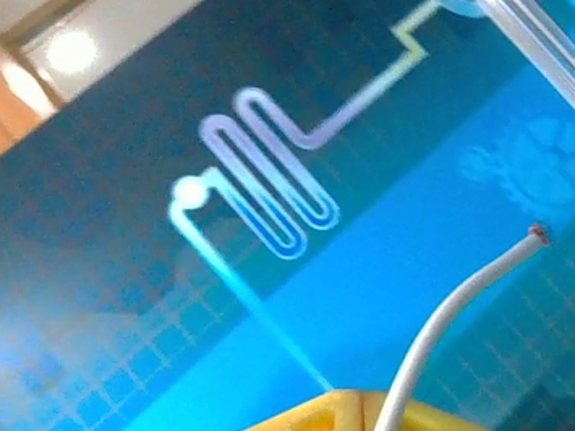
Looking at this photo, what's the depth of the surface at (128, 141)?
The z-distance from the camera to the surface at (128, 141) is 78.6 centimetres.
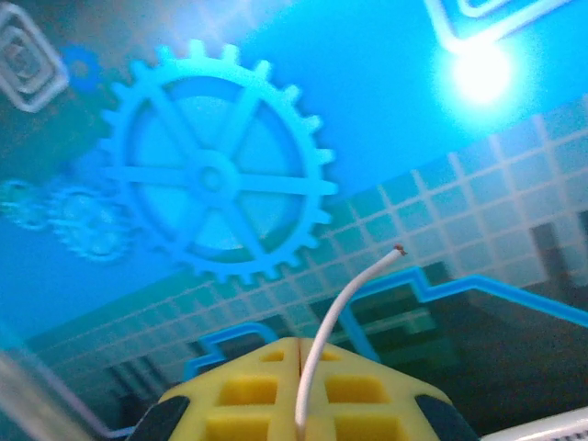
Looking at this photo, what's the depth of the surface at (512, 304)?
The z-distance from the camera to the surface at (512, 304) is 39.7 centimetres.
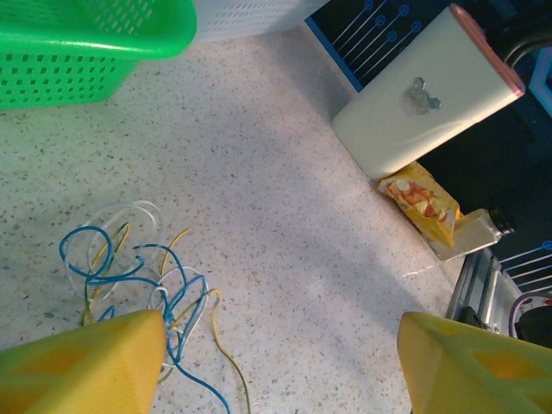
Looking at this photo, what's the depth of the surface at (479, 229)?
The z-distance from the camera to the surface at (479, 229) is 45.3 centimetres.
